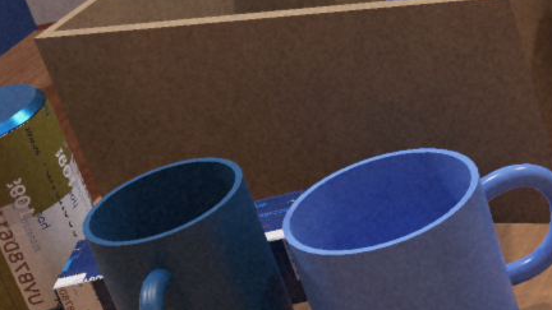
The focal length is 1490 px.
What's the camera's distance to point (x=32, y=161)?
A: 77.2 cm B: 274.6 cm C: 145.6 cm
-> A
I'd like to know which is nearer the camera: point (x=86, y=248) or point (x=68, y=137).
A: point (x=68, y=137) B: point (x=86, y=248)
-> B
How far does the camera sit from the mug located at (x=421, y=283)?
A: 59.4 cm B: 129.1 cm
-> A
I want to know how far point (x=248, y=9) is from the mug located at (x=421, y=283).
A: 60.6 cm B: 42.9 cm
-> B
